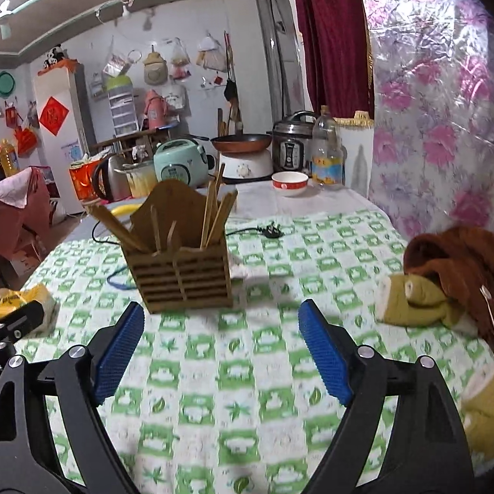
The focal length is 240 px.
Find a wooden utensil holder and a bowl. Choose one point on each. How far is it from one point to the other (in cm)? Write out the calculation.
Wooden utensil holder: at (188, 277), depth ≈ 33.1 cm
Bowl: at (290, 184), depth ≈ 68.0 cm
Gap in the image plane ≈ 34.1 cm
Depth gap = 68.0 - 33.1 = 34.9 cm
Straight-line distance = sqrt(gap in the image plane^2 + depth gap^2) = sqrt(34.1^2 + 34.9^2) = 48.8 cm
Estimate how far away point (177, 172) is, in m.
0.853
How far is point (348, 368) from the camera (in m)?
0.068
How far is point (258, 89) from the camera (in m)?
1.863
